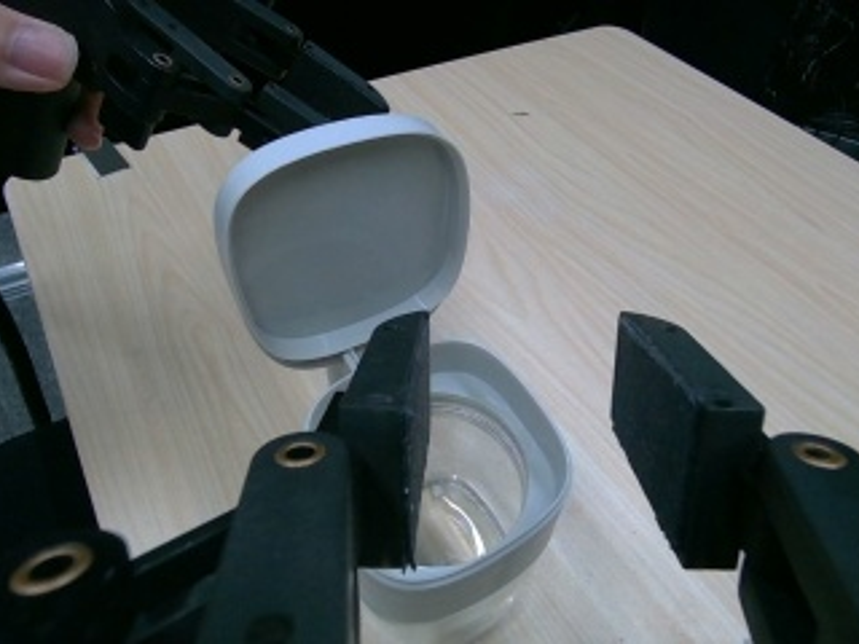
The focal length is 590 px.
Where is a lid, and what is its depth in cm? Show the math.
Location: (342, 207)
Opposite edges: (229, 276), (465, 187)
Apparent span = √((465 − 229)² + (276 − 187)²) = 252 px
Actual span ≈ 7.2 cm
Distance = focal length × actual span / apparent span = 590 × 7.2 / 252 = 16.9 cm
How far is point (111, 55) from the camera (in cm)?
16.1
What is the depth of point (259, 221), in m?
0.152
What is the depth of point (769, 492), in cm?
6.9
